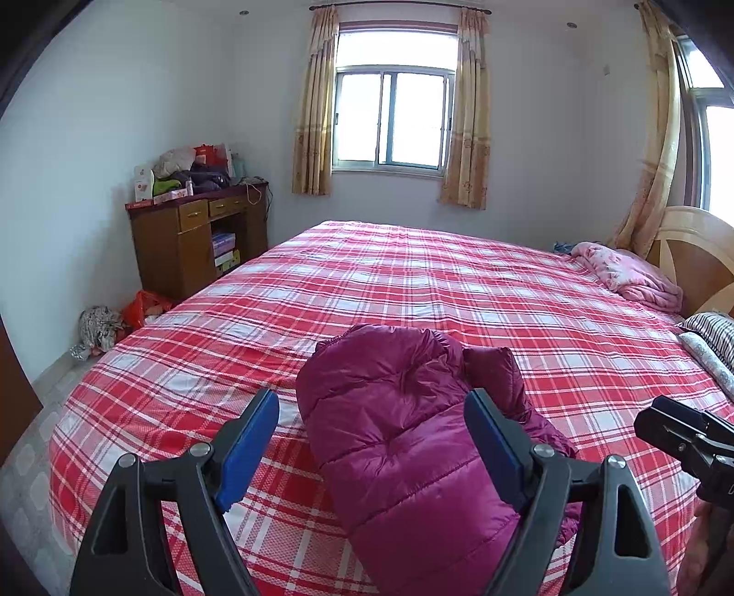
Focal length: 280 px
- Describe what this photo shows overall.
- This is a bright bedroom with pale walls, mostly filled by a large bed with a checked cover. A puffy purple garment lies on the bed between dark gripper jaws. A cluttered brown desk stands by the left wall, and light comes in through windows at the back and on the right.
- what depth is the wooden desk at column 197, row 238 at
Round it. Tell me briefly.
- 143 cm or so.
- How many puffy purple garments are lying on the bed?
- Just one.
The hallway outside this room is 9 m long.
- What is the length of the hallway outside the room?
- The hallway is 9 m long.
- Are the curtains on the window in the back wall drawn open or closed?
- They are drawn open, with one hanging on each side of the window.
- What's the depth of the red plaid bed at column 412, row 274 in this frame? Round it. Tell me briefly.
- 80 cm or so.
